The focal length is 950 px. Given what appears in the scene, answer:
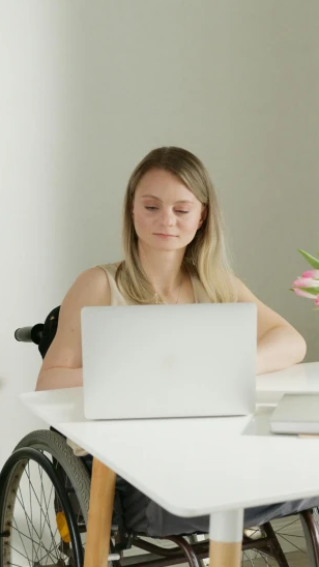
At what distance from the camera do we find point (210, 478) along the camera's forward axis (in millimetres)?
1290

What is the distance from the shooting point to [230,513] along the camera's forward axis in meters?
1.27

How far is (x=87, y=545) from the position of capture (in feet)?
5.35

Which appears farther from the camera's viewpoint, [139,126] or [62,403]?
[139,126]

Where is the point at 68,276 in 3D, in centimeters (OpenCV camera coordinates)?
(-25, -2, 268)

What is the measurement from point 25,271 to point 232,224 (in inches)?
26.0

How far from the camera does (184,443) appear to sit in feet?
4.81

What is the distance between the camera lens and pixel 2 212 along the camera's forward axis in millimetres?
2577

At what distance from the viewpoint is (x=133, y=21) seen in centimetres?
269

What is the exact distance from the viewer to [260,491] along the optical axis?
4.04ft

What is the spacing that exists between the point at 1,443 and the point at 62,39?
1.12 m

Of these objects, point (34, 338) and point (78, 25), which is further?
point (78, 25)

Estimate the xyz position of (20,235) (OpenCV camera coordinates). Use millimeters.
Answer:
(-378, -131, 2605)

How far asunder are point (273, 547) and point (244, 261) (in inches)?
45.2

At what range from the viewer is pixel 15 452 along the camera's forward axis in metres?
2.00

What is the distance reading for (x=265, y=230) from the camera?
292 centimetres

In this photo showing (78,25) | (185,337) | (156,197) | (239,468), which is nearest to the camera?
(239,468)

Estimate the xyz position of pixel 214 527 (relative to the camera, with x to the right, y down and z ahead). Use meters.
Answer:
(0.07, 0.33, 1.28)

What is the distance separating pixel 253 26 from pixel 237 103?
0.24m

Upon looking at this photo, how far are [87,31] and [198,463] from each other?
161 centimetres

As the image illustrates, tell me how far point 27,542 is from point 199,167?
124 cm

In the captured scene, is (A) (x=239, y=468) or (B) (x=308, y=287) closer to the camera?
(A) (x=239, y=468)

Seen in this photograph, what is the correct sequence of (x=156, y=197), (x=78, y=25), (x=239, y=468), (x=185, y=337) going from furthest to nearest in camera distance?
(x=78, y=25)
(x=156, y=197)
(x=185, y=337)
(x=239, y=468)
